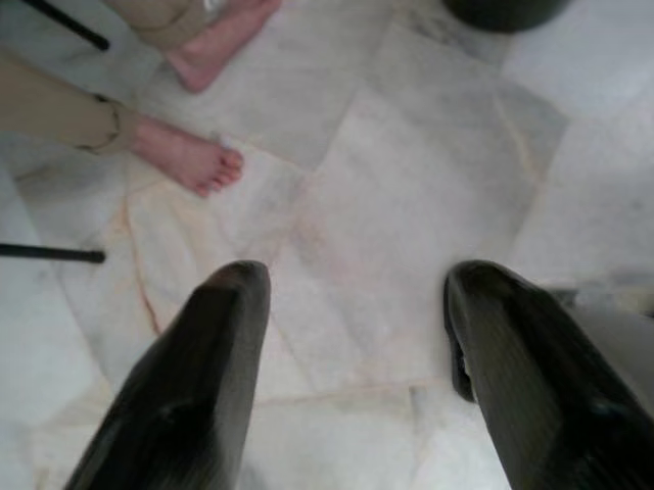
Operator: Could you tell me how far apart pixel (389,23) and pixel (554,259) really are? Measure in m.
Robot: 0.466 m
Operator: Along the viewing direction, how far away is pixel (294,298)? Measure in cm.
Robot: 66.4 cm
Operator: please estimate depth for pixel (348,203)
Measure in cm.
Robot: 67.1 cm
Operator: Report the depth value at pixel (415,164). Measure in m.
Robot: 0.660 m
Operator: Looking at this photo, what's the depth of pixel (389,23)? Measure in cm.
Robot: 69.9 cm
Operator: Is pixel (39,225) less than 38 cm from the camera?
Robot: No
